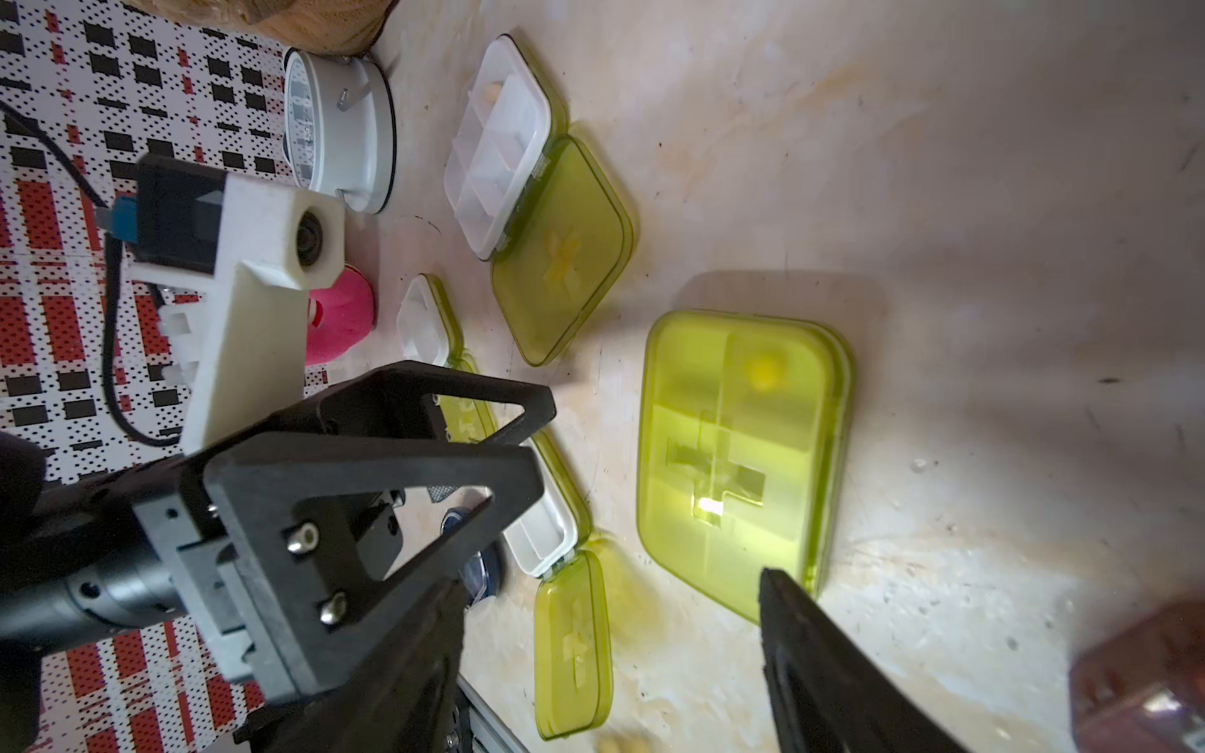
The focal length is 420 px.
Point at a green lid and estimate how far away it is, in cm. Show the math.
Position in the image: (747, 380)
Edge pixels: (725, 605), (754, 316)
Apparent span = sqrt((754 - 725)^2 + (605 - 316)^2) = 290 px
Real span: about 9.6 cm
Distance from the camera = focal length * real span / apparent span = 420 * 9.6 / 290 = 13.9 cm
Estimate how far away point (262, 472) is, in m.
0.103
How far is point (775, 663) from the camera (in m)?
0.088
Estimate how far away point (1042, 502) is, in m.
0.106
